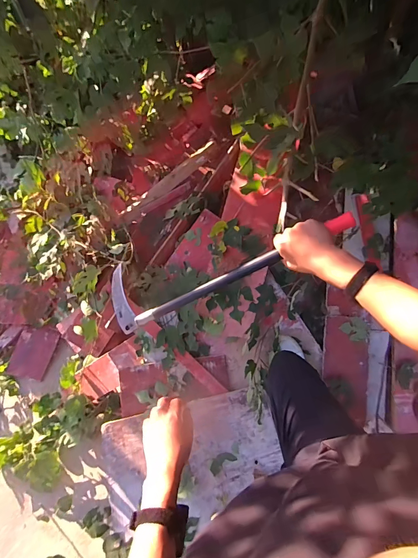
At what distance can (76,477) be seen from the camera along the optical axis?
1.378m

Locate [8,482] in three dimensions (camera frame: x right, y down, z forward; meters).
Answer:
(-0.892, 0.904, 1.388)

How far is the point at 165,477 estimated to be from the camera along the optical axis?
1.699 feet

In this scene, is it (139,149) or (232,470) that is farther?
(139,149)

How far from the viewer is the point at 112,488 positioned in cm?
126.4

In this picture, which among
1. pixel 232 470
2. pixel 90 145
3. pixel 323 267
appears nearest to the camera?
pixel 323 267

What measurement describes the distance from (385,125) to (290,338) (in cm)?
99.6

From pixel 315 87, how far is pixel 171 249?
3.490ft

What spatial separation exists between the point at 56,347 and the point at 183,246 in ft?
2.767

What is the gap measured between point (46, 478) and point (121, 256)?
1.000 m

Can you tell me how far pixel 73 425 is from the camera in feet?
4.316

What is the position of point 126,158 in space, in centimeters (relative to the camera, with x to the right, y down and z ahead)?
(-46.5, -68.2, 177.3)

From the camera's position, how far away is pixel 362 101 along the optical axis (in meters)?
1.362

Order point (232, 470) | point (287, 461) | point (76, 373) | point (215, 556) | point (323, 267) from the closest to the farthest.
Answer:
point (215, 556), point (323, 267), point (287, 461), point (232, 470), point (76, 373)

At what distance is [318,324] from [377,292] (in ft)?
2.978

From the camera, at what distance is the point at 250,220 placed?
1.386m

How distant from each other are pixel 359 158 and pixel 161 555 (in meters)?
1.465

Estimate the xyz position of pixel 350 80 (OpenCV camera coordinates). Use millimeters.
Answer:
(649, -910, 1436)

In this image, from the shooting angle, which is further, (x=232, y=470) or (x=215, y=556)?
(x=232, y=470)

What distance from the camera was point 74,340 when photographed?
1.497m

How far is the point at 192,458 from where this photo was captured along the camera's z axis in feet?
4.298

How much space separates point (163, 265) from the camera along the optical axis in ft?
4.855
